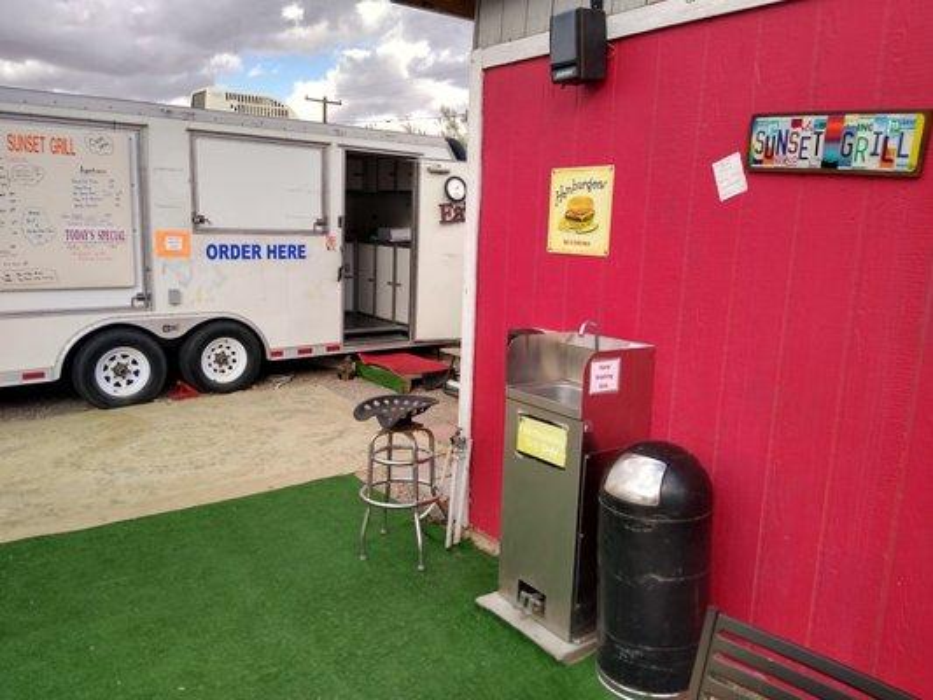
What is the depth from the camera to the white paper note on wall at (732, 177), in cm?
258.4
